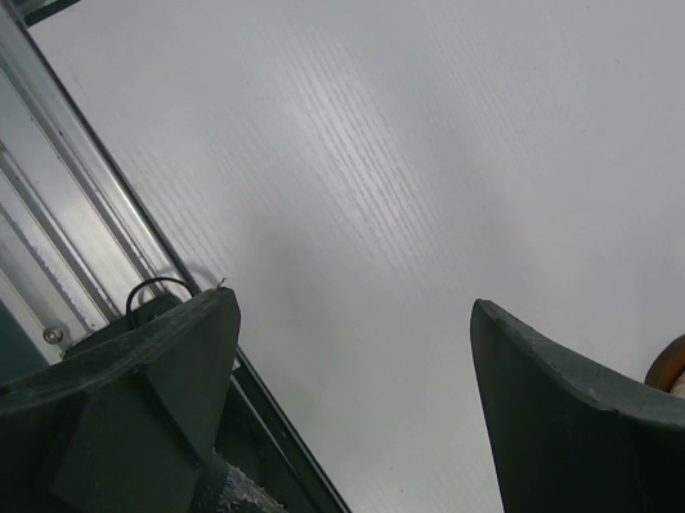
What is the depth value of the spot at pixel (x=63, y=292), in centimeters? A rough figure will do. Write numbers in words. twenty-nine centimetres
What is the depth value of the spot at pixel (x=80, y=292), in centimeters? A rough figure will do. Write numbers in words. twenty-nine centimetres
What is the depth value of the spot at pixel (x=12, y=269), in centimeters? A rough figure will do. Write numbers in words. twenty-eight centimetres
